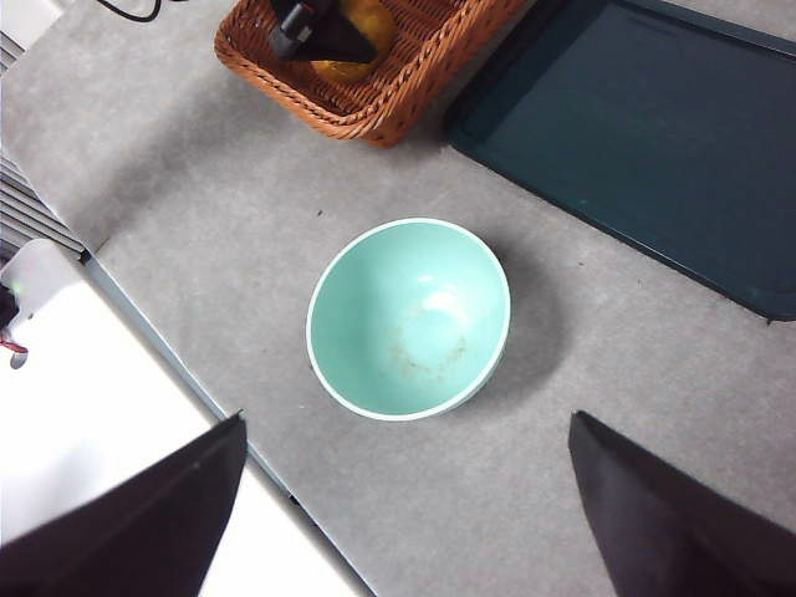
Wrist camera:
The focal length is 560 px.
camera range to the dark teal plate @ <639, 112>: 366 mm
horizontal and vertical end effector correction for the dark teal plate: 150 mm right / 51 mm up
end effector approach distance the bowl @ <407, 317>: 234 mm
